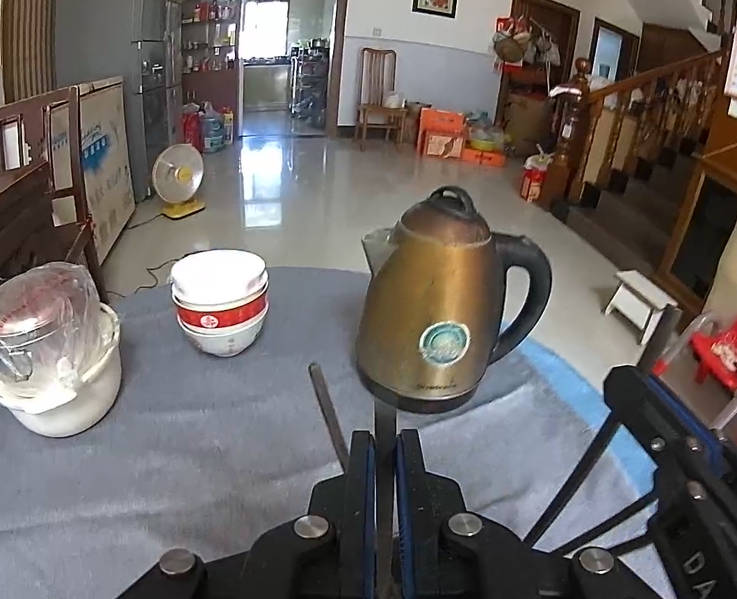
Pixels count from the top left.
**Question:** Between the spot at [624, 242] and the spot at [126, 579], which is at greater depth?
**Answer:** The spot at [624, 242]

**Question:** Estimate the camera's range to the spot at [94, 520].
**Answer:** 0.30m

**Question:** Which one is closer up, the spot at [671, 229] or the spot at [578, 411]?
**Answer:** The spot at [578, 411]

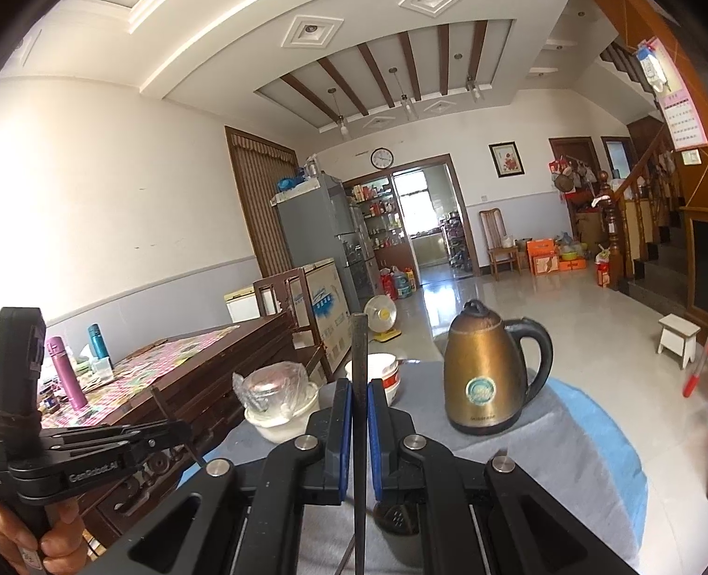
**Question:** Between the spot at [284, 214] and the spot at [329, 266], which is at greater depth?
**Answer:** The spot at [284, 214]

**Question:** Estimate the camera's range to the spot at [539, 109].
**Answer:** 3.32m

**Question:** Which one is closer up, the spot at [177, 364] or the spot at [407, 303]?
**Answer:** The spot at [177, 364]

